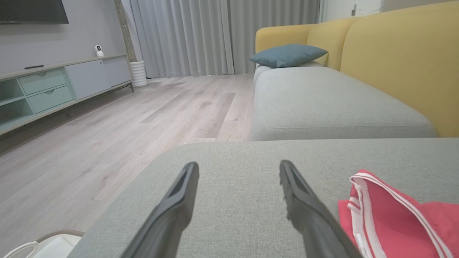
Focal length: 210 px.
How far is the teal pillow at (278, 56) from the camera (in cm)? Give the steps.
Physical size ≈ 63.0 cm
Endpoints: (251, 60), (326, 51)
Apparent size = √((326 − 251)² + (60 − 51)²) = 76 px
Depth = focal length × physical size ÷ apparent size = 210 × 63.0 ÷ 76 = 174.1 cm
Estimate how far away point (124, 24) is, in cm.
285.4
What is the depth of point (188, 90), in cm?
271.2
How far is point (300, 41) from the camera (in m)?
2.549
